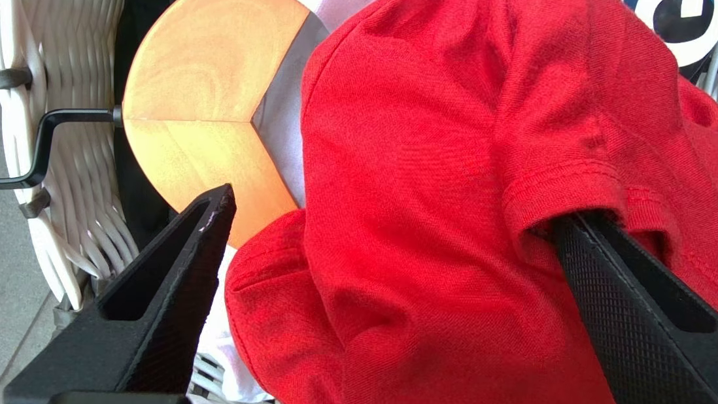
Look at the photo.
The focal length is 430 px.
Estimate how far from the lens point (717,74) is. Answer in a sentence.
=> As far as I can tell, point (717,74) is 232 mm from the camera.
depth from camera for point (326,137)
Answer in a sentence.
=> As far as I can tell, point (326,137) is 137 mm from the camera.
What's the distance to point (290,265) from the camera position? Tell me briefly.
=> Point (290,265) has a depth from the camera of 148 mm.
